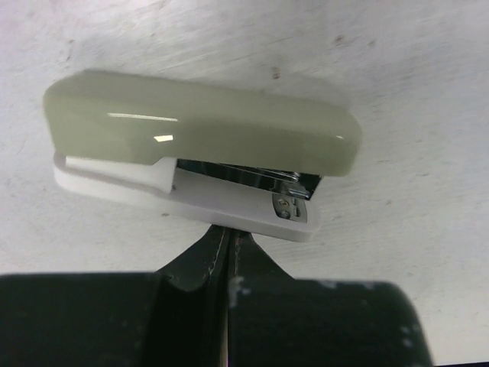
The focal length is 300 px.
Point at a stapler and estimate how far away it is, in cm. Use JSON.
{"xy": [238, 160], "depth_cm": 9.8}
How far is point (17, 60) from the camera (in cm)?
10.7
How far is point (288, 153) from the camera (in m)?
0.10
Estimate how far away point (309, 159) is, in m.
0.10
